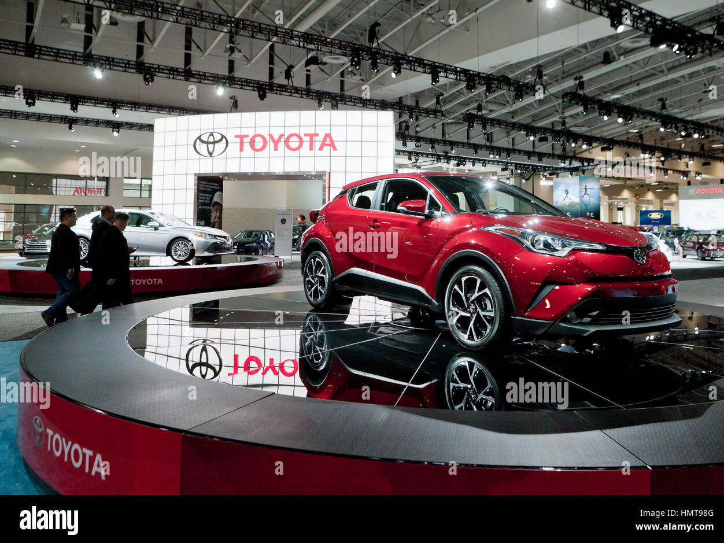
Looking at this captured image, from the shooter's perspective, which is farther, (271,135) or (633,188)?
(633,188)

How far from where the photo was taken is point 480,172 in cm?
3261

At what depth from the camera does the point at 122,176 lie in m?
25.4

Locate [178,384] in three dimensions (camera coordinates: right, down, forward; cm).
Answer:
(-90, 55, 228)

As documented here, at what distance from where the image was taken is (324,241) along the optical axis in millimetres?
4526

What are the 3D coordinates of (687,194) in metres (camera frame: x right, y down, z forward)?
(19.02, -4.49, 26.87)

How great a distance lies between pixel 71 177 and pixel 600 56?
26.0 m

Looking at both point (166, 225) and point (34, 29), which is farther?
point (34, 29)

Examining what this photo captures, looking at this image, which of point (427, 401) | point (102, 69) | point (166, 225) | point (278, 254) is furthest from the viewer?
point (278, 254)

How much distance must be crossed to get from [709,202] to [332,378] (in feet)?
101

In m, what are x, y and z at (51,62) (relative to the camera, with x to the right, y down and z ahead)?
(-11.38, -7.65, 17.08)

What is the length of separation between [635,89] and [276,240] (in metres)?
15.6

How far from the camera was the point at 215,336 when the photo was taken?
3603 millimetres

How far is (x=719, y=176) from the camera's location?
1347 inches

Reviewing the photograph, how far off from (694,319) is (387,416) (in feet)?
12.9

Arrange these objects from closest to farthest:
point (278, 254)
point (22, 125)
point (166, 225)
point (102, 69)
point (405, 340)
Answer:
point (405, 340) → point (166, 225) → point (102, 69) → point (278, 254) → point (22, 125)

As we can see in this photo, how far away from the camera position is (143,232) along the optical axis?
10.3m

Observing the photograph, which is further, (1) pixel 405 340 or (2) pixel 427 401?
(1) pixel 405 340

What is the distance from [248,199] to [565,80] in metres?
15.2

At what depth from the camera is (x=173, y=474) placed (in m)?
1.71

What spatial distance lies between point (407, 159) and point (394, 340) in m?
25.1

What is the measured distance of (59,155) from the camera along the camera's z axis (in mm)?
24595

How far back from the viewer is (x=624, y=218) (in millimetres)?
35659
